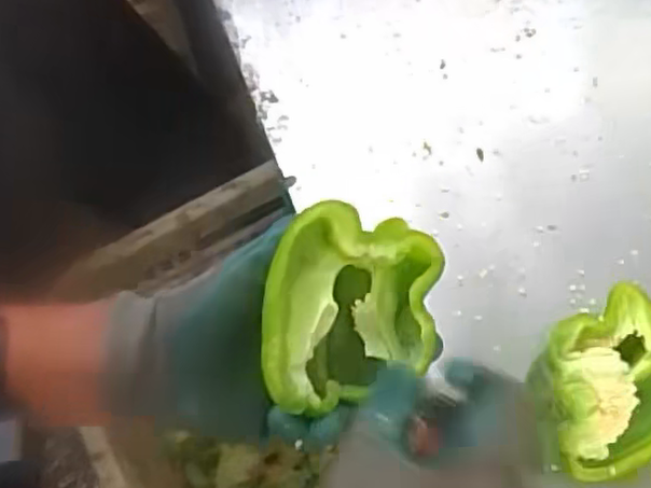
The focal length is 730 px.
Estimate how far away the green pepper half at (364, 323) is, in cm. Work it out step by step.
Edge pixels: (319, 201), (319, 420)
Physical span ≈ 12.1 cm
Span in pixels = 420 - 201 = 219 px
Depth = focal length · physical span / span in pixels = 730 · 12.1 / 219 = 40.3 cm
